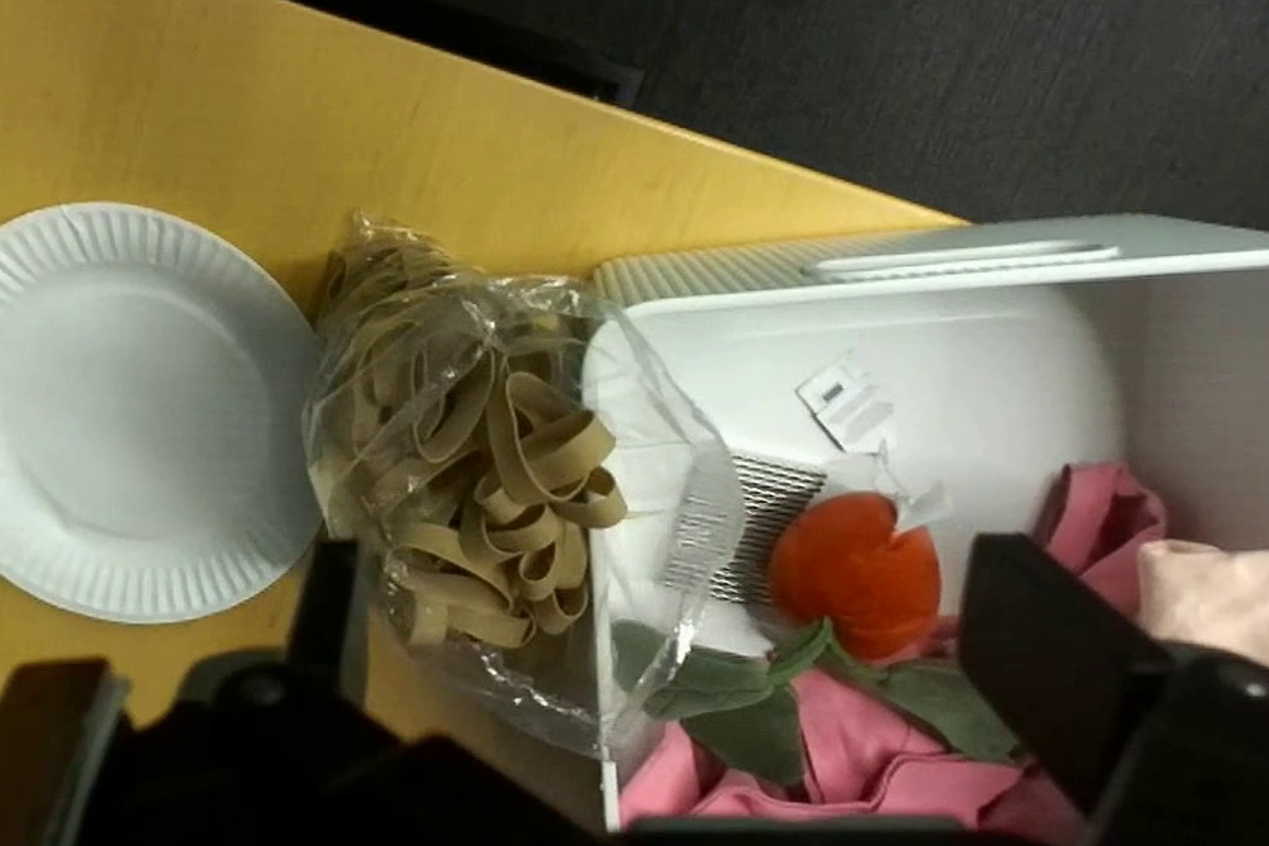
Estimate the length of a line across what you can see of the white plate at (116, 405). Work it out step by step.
True span ≈ 22.4 cm
Edge pixels: (105, 204), (116, 623)
Apparent span = sqrt((116 - 105)^2 + (623 - 204)^2) = 419 px
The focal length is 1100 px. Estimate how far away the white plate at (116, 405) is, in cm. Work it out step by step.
Distance from the camera = focal length * true span / apparent span = 1100 * 22.4 / 419 = 58.8 cm
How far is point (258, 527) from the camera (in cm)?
59.4
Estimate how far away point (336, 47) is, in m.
0.522
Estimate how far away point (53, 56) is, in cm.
52.8
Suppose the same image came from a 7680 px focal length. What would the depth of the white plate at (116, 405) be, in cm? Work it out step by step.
Distance from the camera = focal length * true span / apparent span = 7680 * 22.4 / 419 = 410.6 cm
